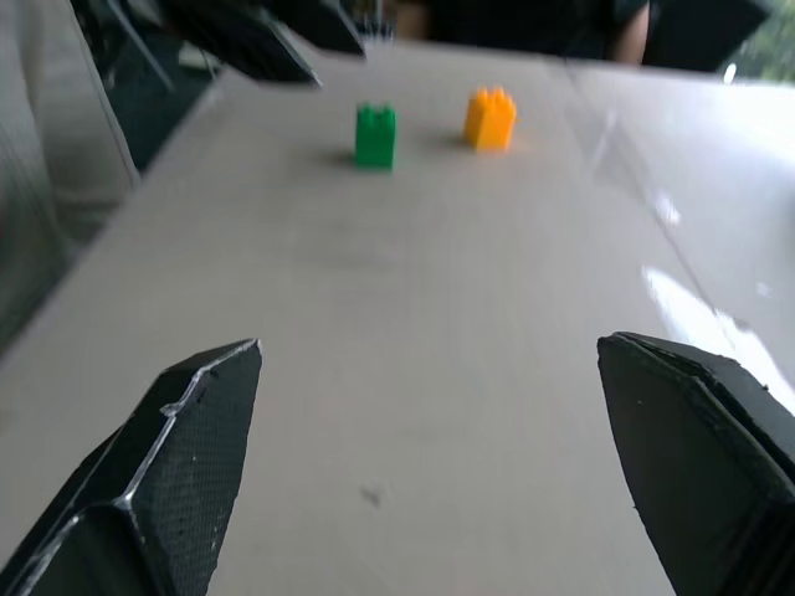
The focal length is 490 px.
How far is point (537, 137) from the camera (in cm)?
46.1
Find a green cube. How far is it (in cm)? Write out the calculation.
Pixel: (377, 123)
Opposite edges: (374, 166), (377, 108)
Apparent size = √((377 − 374)² + (166 − 108)²) = 58 px
True size ≈ 4.5 cm
Distance from the camera = focal length × true size ÷ apparent size = 490 × 4.5 ÷ 58 = 38.0 cm
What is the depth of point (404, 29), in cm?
84.4
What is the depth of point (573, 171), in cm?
42.0
